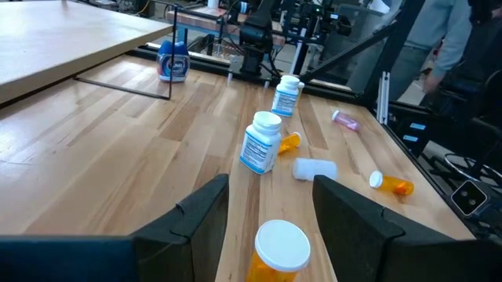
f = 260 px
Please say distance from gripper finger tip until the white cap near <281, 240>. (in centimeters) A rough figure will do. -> roughly 11cm
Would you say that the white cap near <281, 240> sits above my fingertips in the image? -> no
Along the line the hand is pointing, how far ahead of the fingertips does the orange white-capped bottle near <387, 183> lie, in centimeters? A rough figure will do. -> roughly 27cm
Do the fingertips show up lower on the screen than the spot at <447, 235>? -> no
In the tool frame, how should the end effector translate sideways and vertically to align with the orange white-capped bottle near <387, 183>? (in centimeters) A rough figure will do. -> right: 21cm, then down: 15cm
